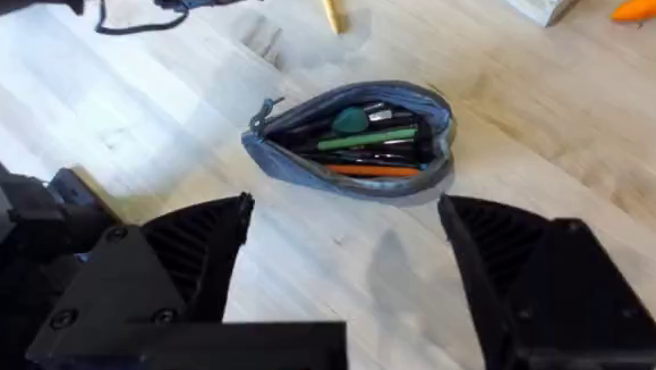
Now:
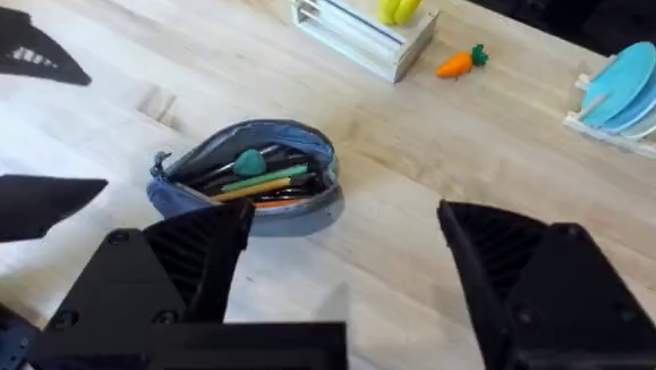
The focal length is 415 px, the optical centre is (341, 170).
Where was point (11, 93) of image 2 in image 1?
[132, 17]
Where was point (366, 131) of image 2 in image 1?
[496, 89]
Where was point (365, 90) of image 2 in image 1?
[504, 34]
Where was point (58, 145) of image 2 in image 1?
[169, 75]
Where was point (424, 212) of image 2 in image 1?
[554, 203]
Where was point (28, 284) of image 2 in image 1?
[143, 208]
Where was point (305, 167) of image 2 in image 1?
[413, 130]
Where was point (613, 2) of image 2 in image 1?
out of view
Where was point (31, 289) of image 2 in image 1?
[145, 213]
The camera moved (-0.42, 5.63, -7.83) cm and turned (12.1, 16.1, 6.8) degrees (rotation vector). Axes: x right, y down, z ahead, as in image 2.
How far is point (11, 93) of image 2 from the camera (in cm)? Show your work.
In image 1: (132, 17)
Lens distortion: small
Corrected for the turn = (132, 17) rotated by (-12.1, -16.1, -6.8) degrees = (-41, 126)
Parallax in x = -41 - 11 = -52 px
Pixels from centre = -41 - 341 = -382 px
Depth = (focal length * move right - pixels from centre * move ahead) / parallax = (415 * (-0.42) - (-382) * (-7.83)) / (-52) = (-174.3 - 2991.06) / (-52) = -3165.36 / (-52) = 60.9 cm
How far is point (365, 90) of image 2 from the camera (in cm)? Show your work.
In image 1: (504, 34)
Lens distortion: small
Corrected for the turn = (504, 34) rotated by (-12.1, -16.1, -6.8) degrees = (365, 122)
Parallax in y = 122 - 90 = 32 px
Pixels from centre = 122 - 170 = -48 px
Depth = (focal length * move down - pixels from centre * move ahead) / parallax = (415 * 5.63 - (-48) * (-7.83)) / 32 = (2336.45 - 375.84) / 32 = 1960.61 / 32 = 61.3 cm
